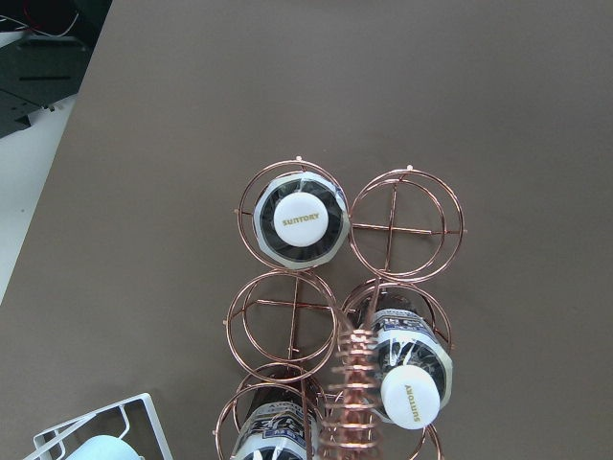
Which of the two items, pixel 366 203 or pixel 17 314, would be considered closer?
pixel 366 203

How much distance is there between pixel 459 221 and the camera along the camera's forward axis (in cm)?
44.7

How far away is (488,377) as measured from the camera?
44.3 centimetres

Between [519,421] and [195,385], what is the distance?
32.9cm

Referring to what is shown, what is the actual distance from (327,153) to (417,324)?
227 mm

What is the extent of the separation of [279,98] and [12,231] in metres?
0.40

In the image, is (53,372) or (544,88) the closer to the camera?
(544,88)

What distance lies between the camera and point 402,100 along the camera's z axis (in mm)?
453

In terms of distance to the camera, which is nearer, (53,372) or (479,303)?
(479,303)

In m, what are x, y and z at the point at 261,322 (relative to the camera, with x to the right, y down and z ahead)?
(-0.047, 0.093, 0.462)

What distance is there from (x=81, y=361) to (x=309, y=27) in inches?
16.87

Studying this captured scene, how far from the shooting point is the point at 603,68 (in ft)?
1.43

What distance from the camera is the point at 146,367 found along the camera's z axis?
1.548 ft

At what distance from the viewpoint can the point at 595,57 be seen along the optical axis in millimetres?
437

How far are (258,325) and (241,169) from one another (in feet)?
0.54

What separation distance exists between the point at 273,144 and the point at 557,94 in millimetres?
288

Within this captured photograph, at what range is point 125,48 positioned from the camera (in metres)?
0.48

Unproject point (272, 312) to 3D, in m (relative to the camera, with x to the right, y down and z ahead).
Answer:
(-0.036, 0.083, 0.462)

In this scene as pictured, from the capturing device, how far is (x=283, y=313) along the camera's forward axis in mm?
461

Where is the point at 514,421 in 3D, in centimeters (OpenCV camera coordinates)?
(20.6, 18.7, 44.0)

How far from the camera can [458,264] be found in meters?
0.45
